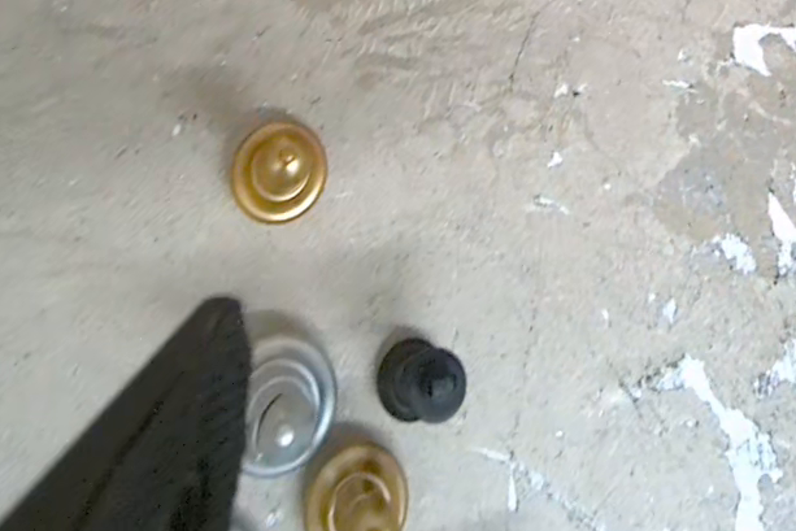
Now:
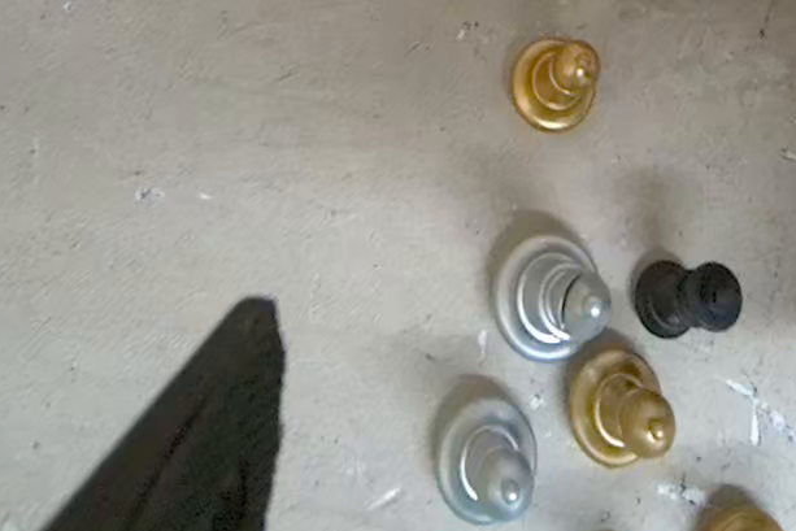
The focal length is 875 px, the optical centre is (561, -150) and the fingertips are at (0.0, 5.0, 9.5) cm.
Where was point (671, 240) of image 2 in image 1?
[417, 314]
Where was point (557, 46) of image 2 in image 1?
[276, 133]
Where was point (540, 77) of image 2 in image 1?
[257, 169]
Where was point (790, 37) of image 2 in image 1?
[540, 77]
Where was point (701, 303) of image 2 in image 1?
[419, 392]
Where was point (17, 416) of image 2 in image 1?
out of view
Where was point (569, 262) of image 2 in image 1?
[297, 365]
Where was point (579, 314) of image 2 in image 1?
[309, 419]
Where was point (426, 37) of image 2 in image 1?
[135, 139]
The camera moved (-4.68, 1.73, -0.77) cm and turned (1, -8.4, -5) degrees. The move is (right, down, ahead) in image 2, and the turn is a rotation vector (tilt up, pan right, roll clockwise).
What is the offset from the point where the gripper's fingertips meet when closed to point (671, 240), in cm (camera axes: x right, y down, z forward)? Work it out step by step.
Match in image 1: (417, 314)
Lens distortion: small
Corrected for the turn = (417, 314) rotated by (-1, 8.4, 5) degrees = (506, 317)
Parallax in x = 506 − 671 = -165 px
Pixels from centre = 506 − 561 = -55 px
Depth = (focal length × move right − pixels from centre × move ahead) ÷ parallax = (875 × (-4.68) − (-55) × (-0.77)) ÷ (-165) = (-4095 − 42.35) ÷ (-165) = -4137.35 ÷ (-165) = 25.1 cm
Right of the camera ≈ 3.2 cm
Down from the camera ≈ 10.4 cm
Offset = (right, down, depth) − fingertips = (3.2, 10.4, 25.1) − (0.0, 5.0, 9.5) = (3.2, 5.4, 15.6) cm
Between the fingers? no
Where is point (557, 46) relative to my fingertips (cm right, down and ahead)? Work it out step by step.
Match in image 1: (276, 133)
Lens distortion: small
Corrected for the turn = (276, 133) rotated by (-1, 8.4, 5) degrees = (388, 119)
Parallax in x = 388 − 557 = -169 px
Pixels from centre = 388 − 561 = -173 px
Depth = (focal length × move right − pixels from centre × move ahead) ÷ parallax = (875 × (-4.68) − (-173) × (-0.77)) ÷ (-169) = (-4095 − 133.21) ÷ (-169) = -4228.21 ÷ (-169) = 25.0 cm
Right of the camera ≈ -0.1 cm
Down from the camera ≈ 5.2 cm
Offset = (right, down, depth) − fingertips = (-0.1, 5.2, 25.0) − (0.0, 5.0, 9.5) = (-0.1, 0.2, 15.5) cm
Between the fingers? no
